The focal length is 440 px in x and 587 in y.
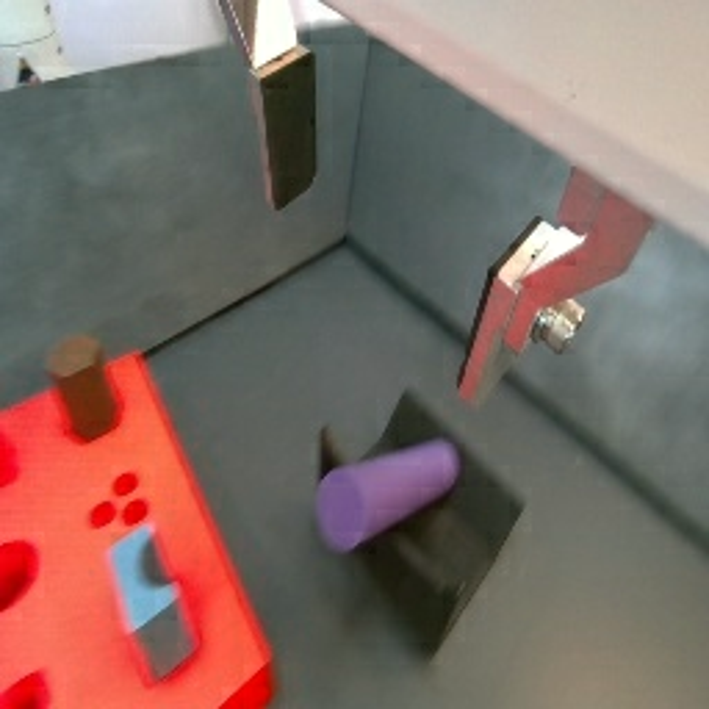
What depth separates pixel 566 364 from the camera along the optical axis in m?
0.42

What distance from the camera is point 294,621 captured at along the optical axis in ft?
0.99

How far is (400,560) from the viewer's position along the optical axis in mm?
281

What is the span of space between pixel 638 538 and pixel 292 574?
287 mm

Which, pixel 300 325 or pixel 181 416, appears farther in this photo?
pixel 300 325

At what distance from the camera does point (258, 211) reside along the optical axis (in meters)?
0.50

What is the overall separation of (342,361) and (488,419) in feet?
0.50

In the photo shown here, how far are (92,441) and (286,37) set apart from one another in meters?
0.28

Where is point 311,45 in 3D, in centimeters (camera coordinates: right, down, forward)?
(-4.4, -29.6, 54.6)

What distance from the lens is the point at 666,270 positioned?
39.7 centimetres

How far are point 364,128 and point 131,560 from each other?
0.49 meters

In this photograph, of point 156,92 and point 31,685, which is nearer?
point 31,685

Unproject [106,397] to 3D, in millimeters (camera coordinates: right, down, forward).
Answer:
(-172, 22, 309)

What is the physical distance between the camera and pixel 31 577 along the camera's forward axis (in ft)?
0.92

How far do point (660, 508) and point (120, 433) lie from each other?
45.0 centimetres

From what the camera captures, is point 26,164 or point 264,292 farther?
point 264,292

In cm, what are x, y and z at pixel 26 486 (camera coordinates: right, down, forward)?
(-21.6, 6.5, 29.0)

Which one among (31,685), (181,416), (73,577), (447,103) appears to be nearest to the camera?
(31,685)

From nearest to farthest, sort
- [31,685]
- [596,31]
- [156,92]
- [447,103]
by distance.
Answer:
[596,31] → [31,685] → [156,92] → [447,103]

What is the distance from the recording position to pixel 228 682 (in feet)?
0.77

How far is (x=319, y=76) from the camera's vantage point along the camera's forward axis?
1.806 feet

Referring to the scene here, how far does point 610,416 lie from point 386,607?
0.25 meters

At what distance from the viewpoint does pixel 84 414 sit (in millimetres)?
300
